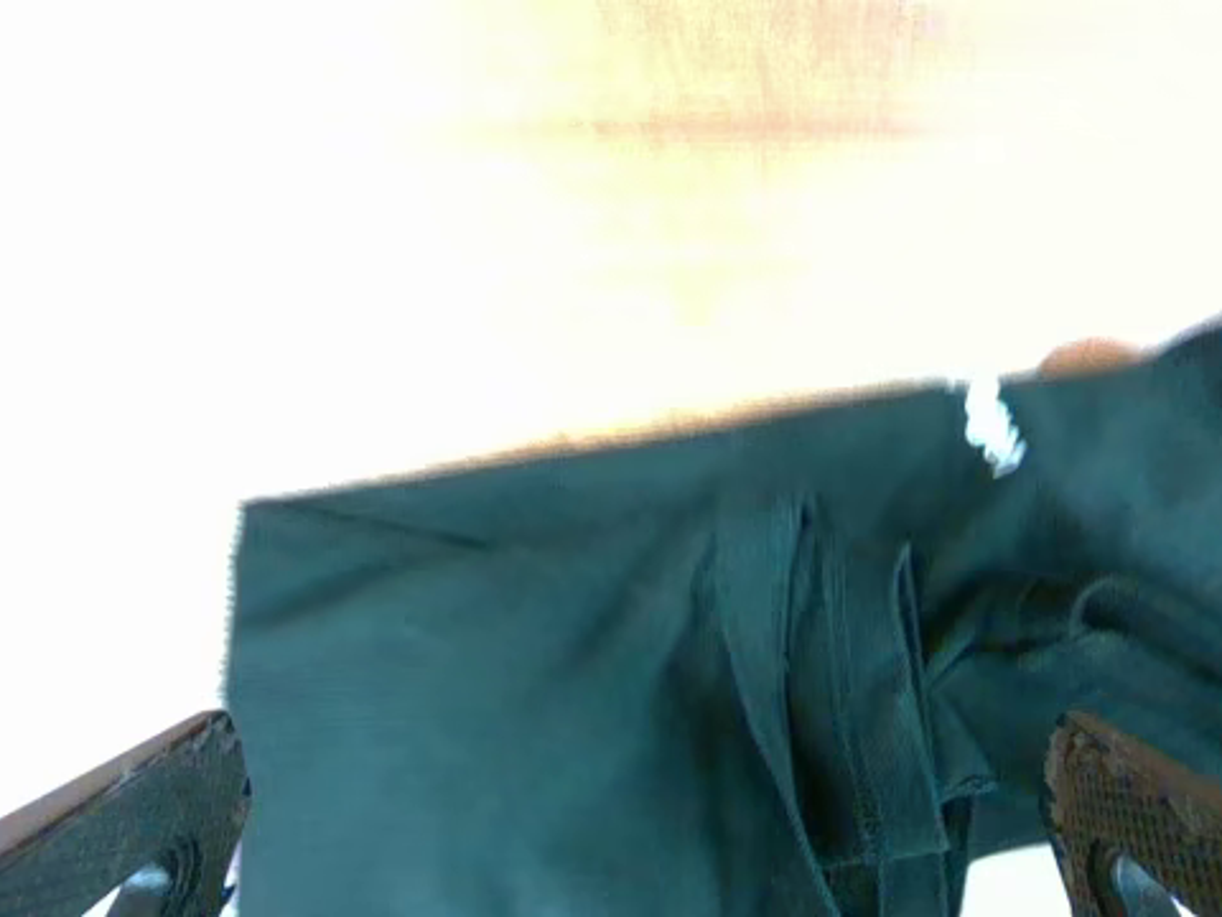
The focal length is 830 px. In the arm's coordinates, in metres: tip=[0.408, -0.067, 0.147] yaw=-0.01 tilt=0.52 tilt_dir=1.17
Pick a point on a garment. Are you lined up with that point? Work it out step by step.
Garment: pixel (668, 676)
Spot straight below the gripper: (534, 586)
Gap right in the image ≈ 0.039 m
Gap up in the image ≈ -0.028 m
Image right, in the arm's axes = (cos(yaw), sin(yaw)) = (cos(-0.01), sin(-0.01)) = (1.000, -0.010)
Image up, in the arm's axes = (-sin(yaw), cos(yaw)) = (0.010, 1.000)
Move = gap right · image right + gap up · image up = 0.039 · (1.000, -0.010) + (-0.028) · (0.010, 1.000) = (0.039, -0.028) m
Goal = tip + move = (0.408, -0.067) + (0.039, -0.028) = (0.447, -0.095) m
Distance to move = √(0.039² + (-0.028)²) = 0.048 m
Lined up (within 0.02 m)? 0.048 ≥ 0.02, so no
